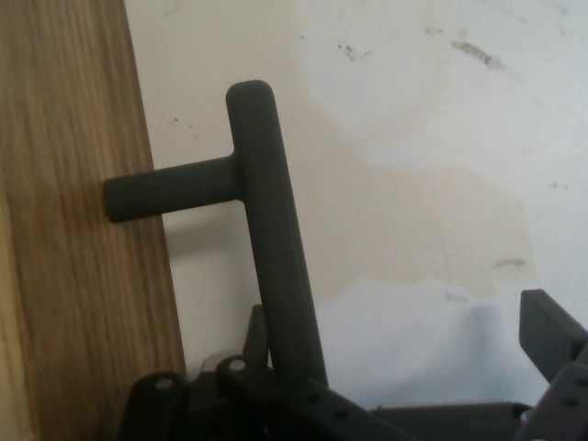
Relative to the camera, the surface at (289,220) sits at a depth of 15.7 cm.
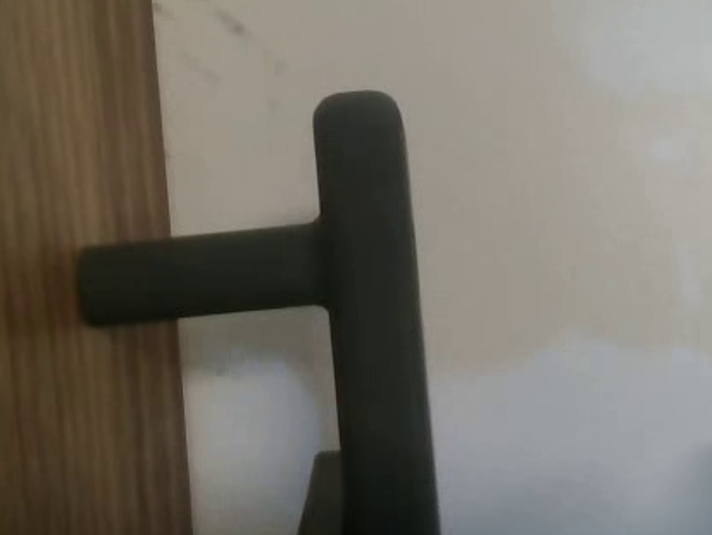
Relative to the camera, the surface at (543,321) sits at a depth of 23.4 cm.
